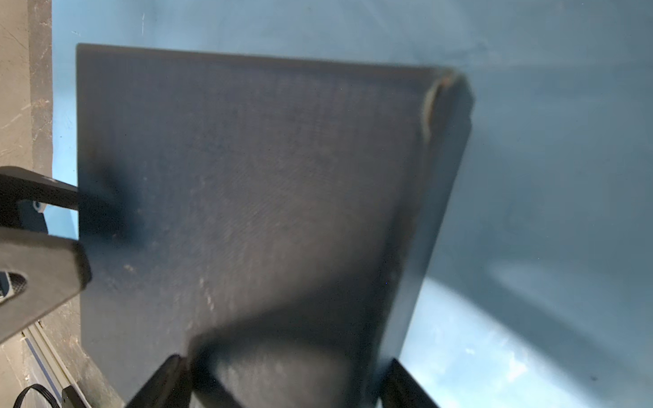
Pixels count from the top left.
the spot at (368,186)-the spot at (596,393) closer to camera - The spot at (368,186).
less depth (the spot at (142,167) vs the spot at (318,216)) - The spot at (318,216).
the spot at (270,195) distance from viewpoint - 73 mm.
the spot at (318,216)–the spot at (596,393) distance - 109 mm.
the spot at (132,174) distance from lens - 96 mm.
